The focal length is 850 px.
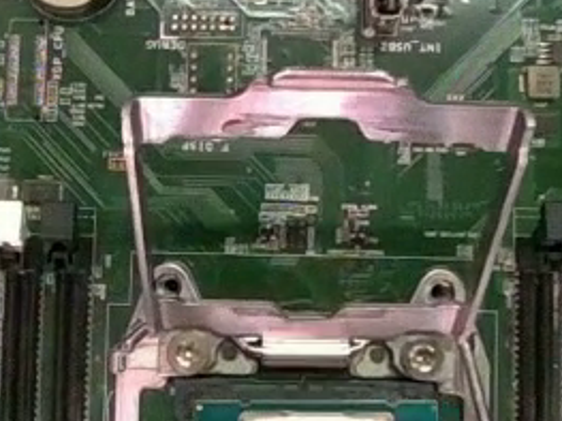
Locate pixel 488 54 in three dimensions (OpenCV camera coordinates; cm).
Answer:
(4.4, -3.3, 17.8)

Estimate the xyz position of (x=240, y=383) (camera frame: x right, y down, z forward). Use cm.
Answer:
(-0.8, 3.3, 16.3)

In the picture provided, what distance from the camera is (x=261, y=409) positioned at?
0.514 ft

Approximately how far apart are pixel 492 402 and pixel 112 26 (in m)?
0.110

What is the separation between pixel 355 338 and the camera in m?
0.170

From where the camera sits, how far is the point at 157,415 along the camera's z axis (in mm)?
172

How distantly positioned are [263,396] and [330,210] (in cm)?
4.1

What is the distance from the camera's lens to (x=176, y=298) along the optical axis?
0.569 feet

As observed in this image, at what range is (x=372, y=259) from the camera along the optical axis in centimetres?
17.6

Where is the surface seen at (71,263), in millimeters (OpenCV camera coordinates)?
(-42, 11, 170)

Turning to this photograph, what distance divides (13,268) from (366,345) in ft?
0.235

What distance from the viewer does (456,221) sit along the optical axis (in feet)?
0.581

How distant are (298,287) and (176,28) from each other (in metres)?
0.059

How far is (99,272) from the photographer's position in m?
0.174

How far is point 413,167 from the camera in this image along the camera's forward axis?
17.7 centimetres

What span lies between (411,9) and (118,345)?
92mm

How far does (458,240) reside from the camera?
17.7cm

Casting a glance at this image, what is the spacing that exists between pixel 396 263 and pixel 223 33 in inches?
2.36
